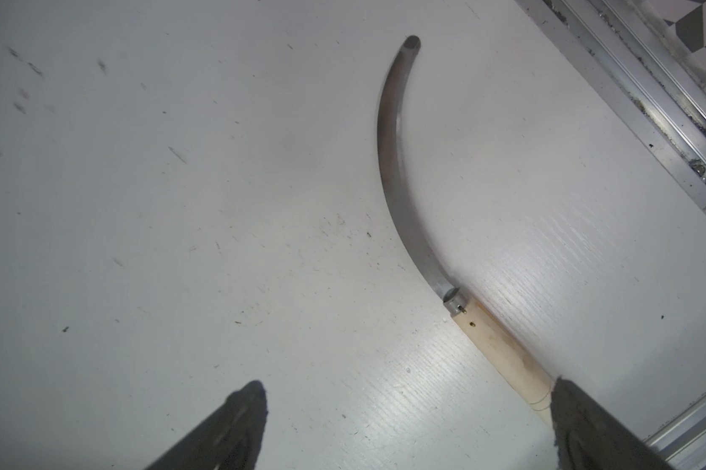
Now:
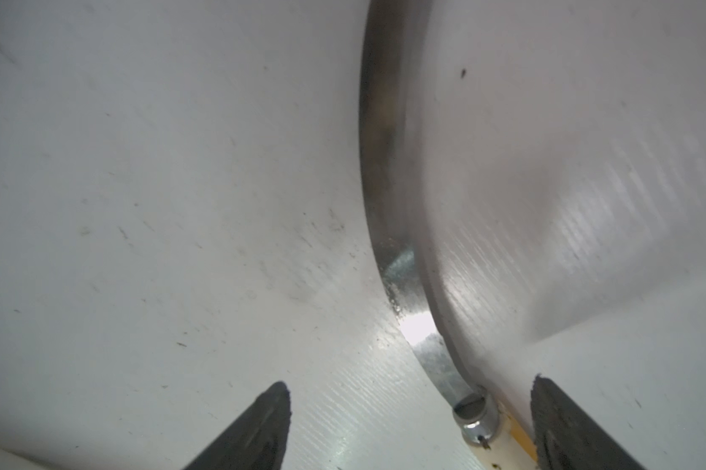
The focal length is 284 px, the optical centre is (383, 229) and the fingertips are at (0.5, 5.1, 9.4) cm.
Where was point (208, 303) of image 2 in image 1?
[261, 285]
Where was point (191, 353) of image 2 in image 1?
[244, 328]
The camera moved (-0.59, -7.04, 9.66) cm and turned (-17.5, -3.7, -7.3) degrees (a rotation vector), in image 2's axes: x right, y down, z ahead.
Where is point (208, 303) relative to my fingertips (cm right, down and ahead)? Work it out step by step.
Match in image 1: (261, 285)
Lens distortion: small
With the camera's turn undone = (261, 285) rotated by (17.5, 3.7, 7.3) degrees = (282, 183)
Disparity in y = 183 − 303 = -120 px
Pixels from centre = 183 − 229 = -46 px
Depth = (focal length × move down − pixels from centre × move ahead) / disparity = (284 × (-7.04) − (-46) × 9.66) / (-120) = (-1999.36 − (-444.36)) / (-120) = -1555 / (-120) = 13.0 cm
Right of the camera ≈ -8.0 cm
Down from the camera ≈ 3.2 cm
Offset = (right, down, depth) − fingertips = (-8.0, 3.2, 13.0) − (0.5, 5.1, 9.4) = (-8.5, -1.9, 3.6) cm
Between the fingers? no
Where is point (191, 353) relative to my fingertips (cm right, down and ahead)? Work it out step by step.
Match in image 1: (244, 328)
Lens distortion: small
With the camera's turn undone = (244, 328) rotated by (17.5, 3.7, 7.3) degrees = (267, 221)
Disparity in y = 221 − 353 = -132 px
Pixels from centre = 221 − 229 = -8 px
Depth = (focal length × move down − pixels from centre × move ahead) / disparity = (284 × (-7.04) − (-8) × 9.66) / (-132) = (-1999.36 − (-77.28)) / (-132) = -1922.08 / (-132) = 14.6 cm
Right of the camera ≈ -9.9 cm
Down from the camera ≈ 5.9 cm
Offset = (right, down, depth) − fingertips = (-9.9, 5.9, 14.6) − (0.5, 5.1, 9.4) = (-10.4, 0.8, 5.2) cm
Between the fingers? no
